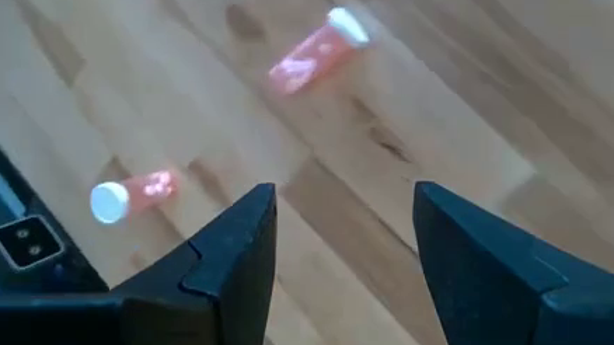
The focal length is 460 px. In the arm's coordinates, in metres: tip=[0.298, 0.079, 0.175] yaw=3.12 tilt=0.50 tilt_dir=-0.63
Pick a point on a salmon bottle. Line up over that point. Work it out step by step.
Salmon bottle: pixel (317, 52)
Going straight down, the gripper lands at: (452, 131)
Gap right in the image ≈ -0.087 m
Gap up in the image ≈ 0.050 m
Image right, in the arm's axes = (cos(yaw), sin(yaw)) = (cos(3.12), sin(3.12)) = (-1.000, 0.022)
Image up, in the arm's axes = (-sin(yaw), cos(yaw)) = (-0.022, -1.000)
Move = gap right · image right + gap up · image up = -0.087 · (-1.000, 0.022) + 0.050 · (-0.022, -1.000) = (0.086, -0.052) m
Goal = tip + move = (0.298, 0.079) + (0.086, -0.052) = (0.384, 0.027) m
Length of the move = √(0.086² + (-0.052)²) = 0.100 m
Lined up before the move (within 0.02 m)? 0.100 ≥ 0.02, so no
